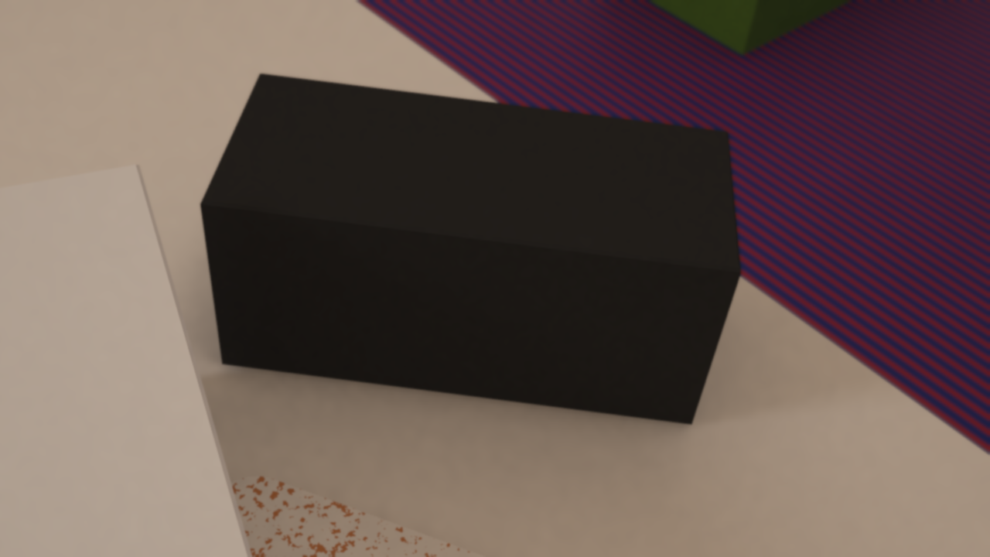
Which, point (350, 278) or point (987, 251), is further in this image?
point (987, 251)

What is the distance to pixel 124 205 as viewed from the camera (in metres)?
0.24

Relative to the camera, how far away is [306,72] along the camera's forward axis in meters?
0.42

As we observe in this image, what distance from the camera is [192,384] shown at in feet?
0.69

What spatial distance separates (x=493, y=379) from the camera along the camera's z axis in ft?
1.01

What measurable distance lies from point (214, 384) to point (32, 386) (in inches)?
4.08

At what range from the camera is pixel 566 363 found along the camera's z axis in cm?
29.9

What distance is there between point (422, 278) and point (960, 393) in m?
1.08

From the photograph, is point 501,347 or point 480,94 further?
point 480,94

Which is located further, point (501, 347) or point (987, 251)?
point (987, 251)

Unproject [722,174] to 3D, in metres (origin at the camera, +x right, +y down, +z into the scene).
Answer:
(0.061, -0.028, 0.297)

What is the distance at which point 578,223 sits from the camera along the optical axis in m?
0.28

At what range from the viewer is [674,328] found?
28.6cm

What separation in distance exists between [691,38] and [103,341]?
62.58 inches

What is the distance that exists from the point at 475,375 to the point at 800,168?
1.27 meters

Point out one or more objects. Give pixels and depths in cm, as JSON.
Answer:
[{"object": "box", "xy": [472, 247], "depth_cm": 27.4}]

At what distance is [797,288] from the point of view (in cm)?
131.9

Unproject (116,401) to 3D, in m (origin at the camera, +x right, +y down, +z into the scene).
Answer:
(-0.071, 0.023, 0.206)
